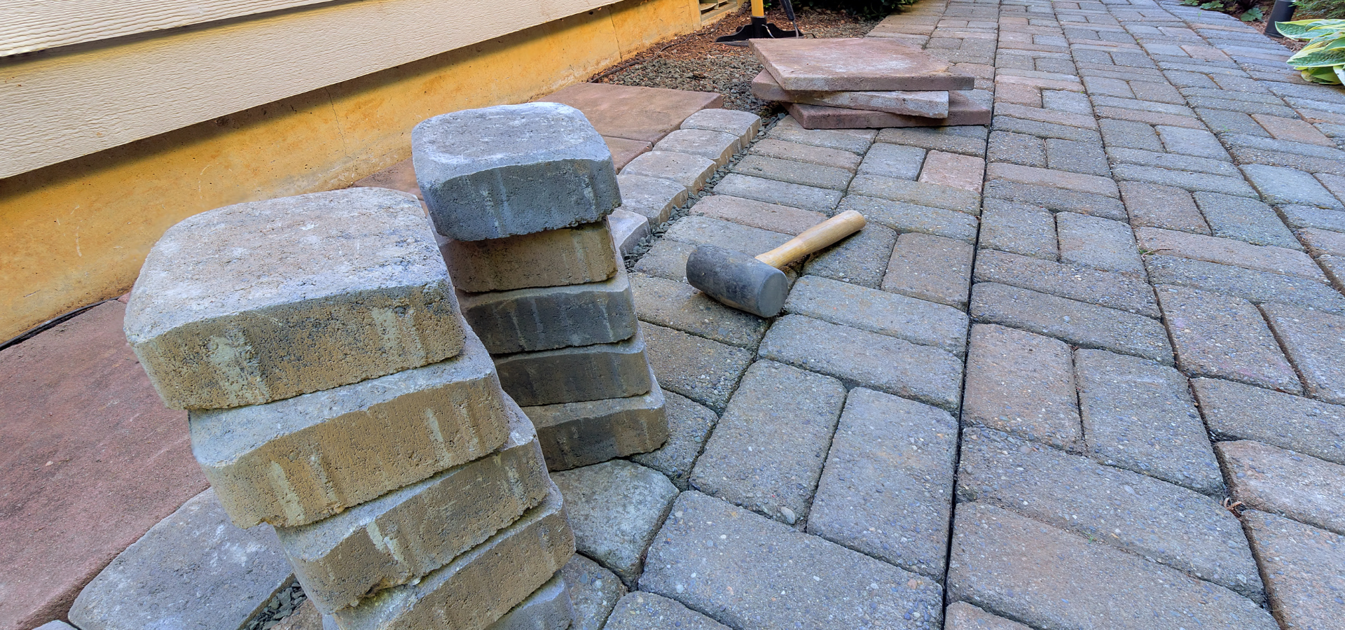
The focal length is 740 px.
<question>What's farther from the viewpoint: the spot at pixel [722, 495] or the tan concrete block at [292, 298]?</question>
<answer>the spot at pixel [722, 495]</answer>
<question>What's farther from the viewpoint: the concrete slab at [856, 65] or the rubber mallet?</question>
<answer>the concrete slab</answer>
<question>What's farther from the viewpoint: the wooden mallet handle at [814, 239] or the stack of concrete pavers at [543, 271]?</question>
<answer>the wooden mallet handle</answer>
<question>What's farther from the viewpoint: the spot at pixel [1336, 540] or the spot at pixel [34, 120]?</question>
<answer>the spot at pixel [34, 120]</answer>
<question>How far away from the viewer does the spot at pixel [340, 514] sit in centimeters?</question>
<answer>roughly 45.3 cm</answer>
